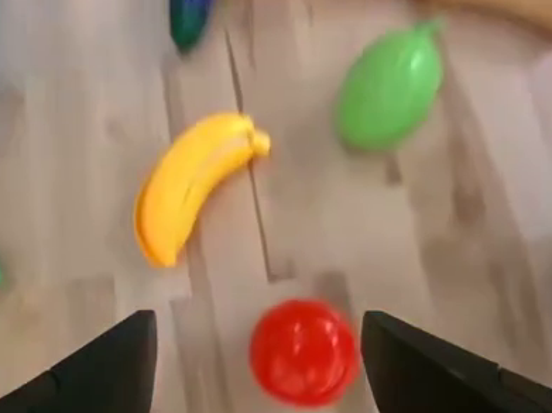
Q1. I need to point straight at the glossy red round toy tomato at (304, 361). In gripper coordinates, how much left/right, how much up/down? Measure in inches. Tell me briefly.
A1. You'd move 1.1 in right and 3.0 in down.

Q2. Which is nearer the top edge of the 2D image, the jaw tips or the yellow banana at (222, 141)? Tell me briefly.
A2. The yellow banana at (222, 141) is nearer the top of the 2D image than the jaw tips.

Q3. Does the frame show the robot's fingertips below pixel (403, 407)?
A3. No.

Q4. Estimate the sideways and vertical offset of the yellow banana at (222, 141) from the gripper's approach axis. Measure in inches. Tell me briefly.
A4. Move the gripper 0.5 in left and 1.0 in up.

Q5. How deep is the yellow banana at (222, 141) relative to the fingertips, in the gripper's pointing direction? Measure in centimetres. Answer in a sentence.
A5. The approach-axis offset between the TCP and the yellow banana at (222, 141) is 15.6 cm.

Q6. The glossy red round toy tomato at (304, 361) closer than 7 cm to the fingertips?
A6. No

